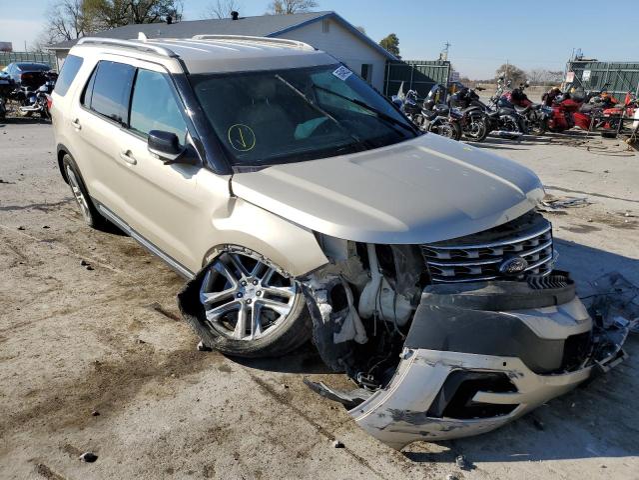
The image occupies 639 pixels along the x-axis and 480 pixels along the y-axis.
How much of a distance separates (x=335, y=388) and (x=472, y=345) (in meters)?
1.06

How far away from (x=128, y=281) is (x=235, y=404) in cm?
200

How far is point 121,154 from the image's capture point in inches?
161

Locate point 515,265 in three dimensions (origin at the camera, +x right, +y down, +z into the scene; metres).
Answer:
(1.04, 0.14, 2.75)

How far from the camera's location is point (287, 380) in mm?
3219

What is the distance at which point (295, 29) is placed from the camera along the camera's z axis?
26375 millimetres

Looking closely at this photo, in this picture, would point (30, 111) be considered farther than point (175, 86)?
Yes

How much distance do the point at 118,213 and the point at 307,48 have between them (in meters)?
2.21

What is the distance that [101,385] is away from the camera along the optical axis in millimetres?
3121

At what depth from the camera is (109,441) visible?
2.69 m

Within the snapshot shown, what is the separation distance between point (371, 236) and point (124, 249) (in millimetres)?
3493

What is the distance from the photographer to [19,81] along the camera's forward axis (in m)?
21.0

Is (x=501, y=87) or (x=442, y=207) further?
(x=501, y=87)

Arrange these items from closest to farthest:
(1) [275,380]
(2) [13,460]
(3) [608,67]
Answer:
(2) [13,460], (1) [275,380], (3) [608,67]

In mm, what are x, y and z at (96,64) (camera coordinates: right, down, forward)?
(-2059, -1617, 4777)

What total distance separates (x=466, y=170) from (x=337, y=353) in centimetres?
143

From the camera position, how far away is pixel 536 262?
292 centimetres

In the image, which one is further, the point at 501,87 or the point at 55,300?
the point at 501,87

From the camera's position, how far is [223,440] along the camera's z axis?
8.91 ft

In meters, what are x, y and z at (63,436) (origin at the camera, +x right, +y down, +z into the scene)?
(-1.34, 1.03, 2.71)

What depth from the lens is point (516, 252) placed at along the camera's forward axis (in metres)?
2.83

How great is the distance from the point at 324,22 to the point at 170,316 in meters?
26.8

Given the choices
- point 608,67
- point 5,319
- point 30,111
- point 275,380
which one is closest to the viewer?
point 275,380
